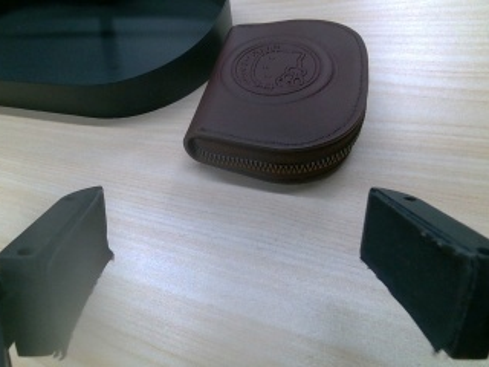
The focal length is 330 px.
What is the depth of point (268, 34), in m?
0.201
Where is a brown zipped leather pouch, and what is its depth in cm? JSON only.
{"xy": [286, 98], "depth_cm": 16.9}
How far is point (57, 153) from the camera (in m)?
0.217
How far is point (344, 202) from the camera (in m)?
0.160
